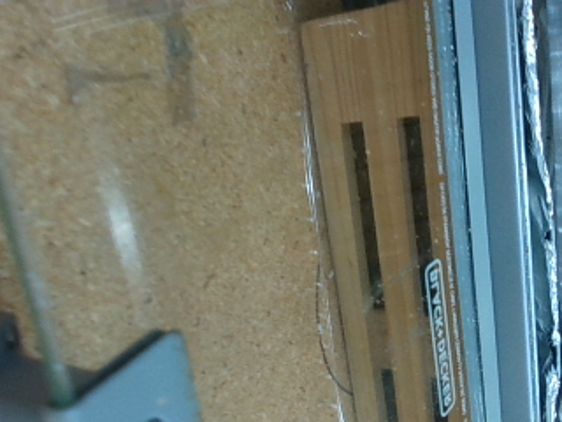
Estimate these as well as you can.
Question: What's the length of the vector from the point at (223, 400) to the point at (401, 391)?
(A) 47.7 cm
(B) 9.9 cm
(C) 21.7 cm
Answer: B

Question: Tell me the distance between the point at (86, 185) and the point at (334, 356).
(A) 15.5 cm
(B) 32.5 cm
Answer: A

Question: What's the 3D distance the point at (14, 78) to the point at (259, 319)?
(A) 7.4 cm
(B) 4.6 cm
(C) 2.8 cm
(D) 12.0 cm
Answer: D

Question: camera to the point at (334, 356) longer than camera to the point at (86, 185)?
(A) No
(B) Yes
Answer: B

Question: How far does the camera sit from the point at (165, 194)?
(A) 16.7 cm
(B) 24.3 cm
Answer: A

Question: Which is farther out, the point at (14, 78) or the point at (259, 319)?
(A) the point at (14, 78)
(B) the point at (259, 319)
Answer: B

Question: Which of these is closer to the viewer: the point at (223, 400) or the point at (401, 391)?
(A) the point at (223, 400)
(B) the point at (401, 391)
Answer: A

